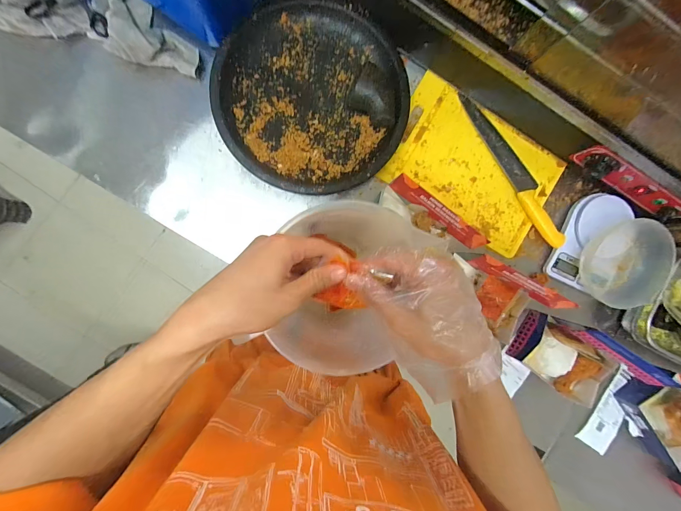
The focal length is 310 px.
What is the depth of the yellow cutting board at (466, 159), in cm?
61.6
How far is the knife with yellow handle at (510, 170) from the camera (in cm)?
61.2
